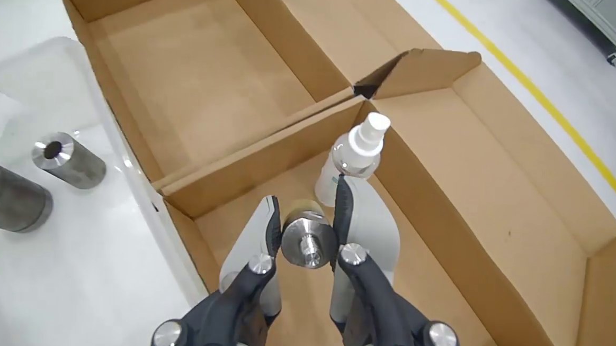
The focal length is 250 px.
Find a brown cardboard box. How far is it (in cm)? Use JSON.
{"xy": [512, 253], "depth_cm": 23.6}
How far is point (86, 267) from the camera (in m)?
0.24
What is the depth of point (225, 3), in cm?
36.6
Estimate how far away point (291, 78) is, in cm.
33.6
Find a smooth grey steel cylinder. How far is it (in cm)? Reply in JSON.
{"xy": [57, 154], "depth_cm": 22.0}
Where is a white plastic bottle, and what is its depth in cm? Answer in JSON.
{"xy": [354, 154], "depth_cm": 18.4}
